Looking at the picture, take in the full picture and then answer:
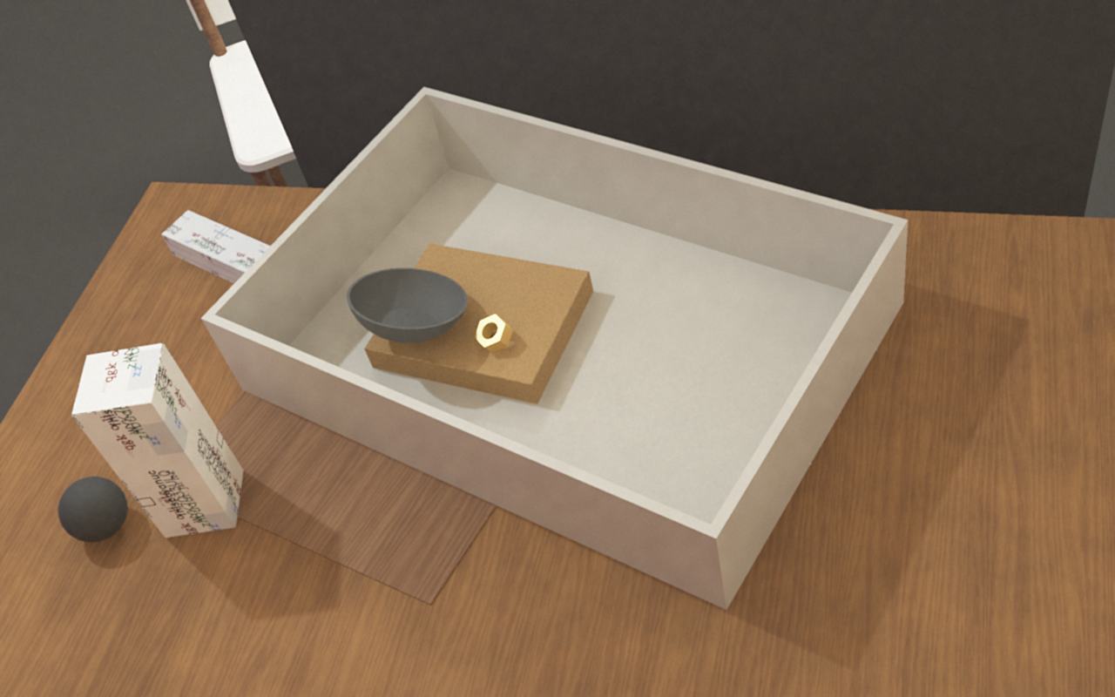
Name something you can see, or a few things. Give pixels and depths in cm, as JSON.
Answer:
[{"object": "box", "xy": [212, 246], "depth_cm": 149.8}, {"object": "nut", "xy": [488, 329], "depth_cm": 131.4}]

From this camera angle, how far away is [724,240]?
1.376 meters

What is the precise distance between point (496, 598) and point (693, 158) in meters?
0.899

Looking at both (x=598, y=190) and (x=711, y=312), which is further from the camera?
(x=598, y=190)

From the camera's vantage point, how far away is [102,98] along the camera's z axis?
343.3 centimetres

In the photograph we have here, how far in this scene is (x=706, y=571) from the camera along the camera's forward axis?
3.534 ft

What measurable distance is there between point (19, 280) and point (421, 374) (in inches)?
79.22

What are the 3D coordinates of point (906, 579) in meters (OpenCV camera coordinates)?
(0.308, 0.204, 1.104)

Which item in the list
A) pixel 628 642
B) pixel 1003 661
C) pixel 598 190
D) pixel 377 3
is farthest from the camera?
pixel 377 3

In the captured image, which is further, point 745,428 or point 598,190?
point 598,190

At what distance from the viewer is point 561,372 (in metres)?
1.320

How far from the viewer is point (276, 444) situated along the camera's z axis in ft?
4.356

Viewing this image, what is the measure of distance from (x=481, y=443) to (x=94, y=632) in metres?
0.431

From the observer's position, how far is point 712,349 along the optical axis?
1.305 m

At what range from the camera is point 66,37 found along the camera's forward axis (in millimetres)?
3669

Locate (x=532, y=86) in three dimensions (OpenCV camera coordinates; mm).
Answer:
(-36, -381, 1820)

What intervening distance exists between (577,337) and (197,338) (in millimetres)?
453

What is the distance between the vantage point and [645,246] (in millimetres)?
1419
